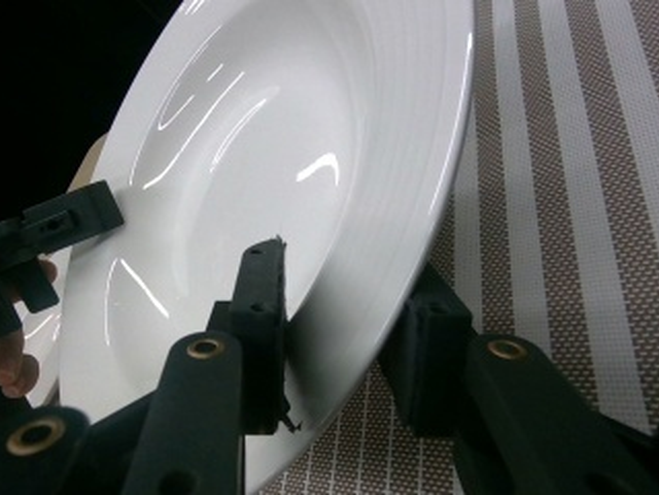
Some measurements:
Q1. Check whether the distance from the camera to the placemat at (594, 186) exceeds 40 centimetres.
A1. No.

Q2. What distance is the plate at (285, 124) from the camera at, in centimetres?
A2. 17.7

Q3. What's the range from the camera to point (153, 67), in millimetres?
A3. 218

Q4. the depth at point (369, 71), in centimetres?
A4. 9.7

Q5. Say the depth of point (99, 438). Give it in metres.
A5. 0.059

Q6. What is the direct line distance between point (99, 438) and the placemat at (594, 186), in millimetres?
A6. 185

